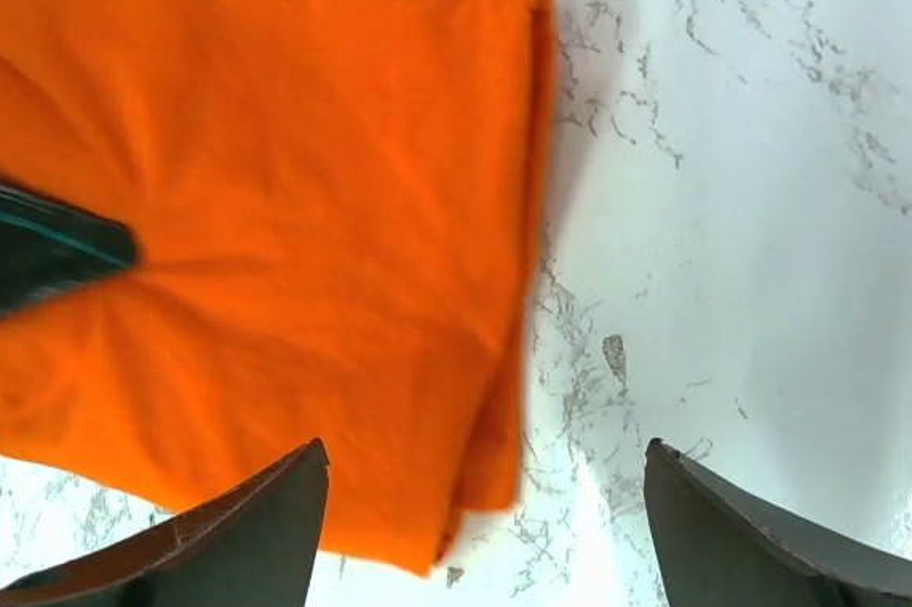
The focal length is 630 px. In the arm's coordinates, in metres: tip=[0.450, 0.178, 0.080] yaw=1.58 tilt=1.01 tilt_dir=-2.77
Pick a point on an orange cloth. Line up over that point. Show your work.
Orange cloth: pixel (320, 157)
Going straight down, the gripper lands at: (580, 444)
Offset right in the picture ≈ -0.080 m
Offset up in the picture ≈ 0.099 m
Picture right, in the arm's axes = (cos(yaw), sin(yaw)) = (cos(1.58), sin(1.58)) = (-0.009, 1.000)
Picture up, in the arm's axes = (-sin(yaw), cos(yaw)) = (-1.000, -0.009)
Move = offset right × picture right + offset up × picture up = -0.080 × (-0.009, 1.000) + 0.099 × (-1.000, -0.009) = (-0.098, -0.081) m
Target = tip + move = (0.450, 0.178) + (-0.098, -0.081) = (0.352, 0.097) m
Distance to move = √((-0.098)² + (-0.081)²) = 0.127 m
Lined up before the move (within 0.02 m)? 0.127 ≥ 0.02, so no
